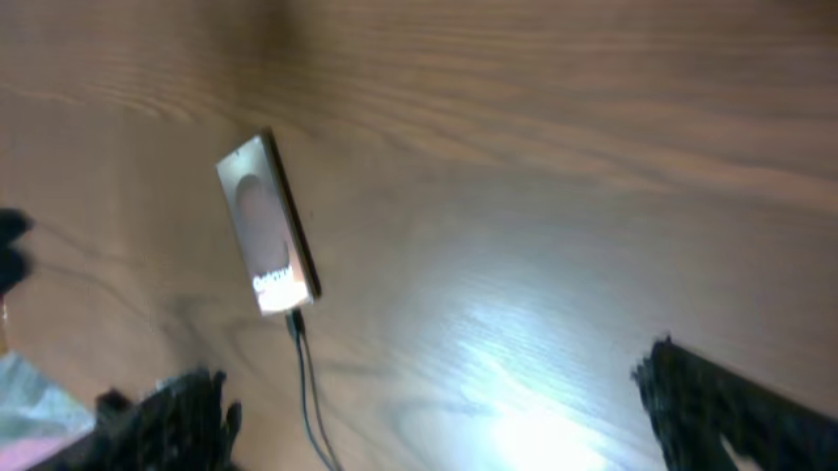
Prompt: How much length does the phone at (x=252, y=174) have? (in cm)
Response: I'd guess 16.3 centimeters.

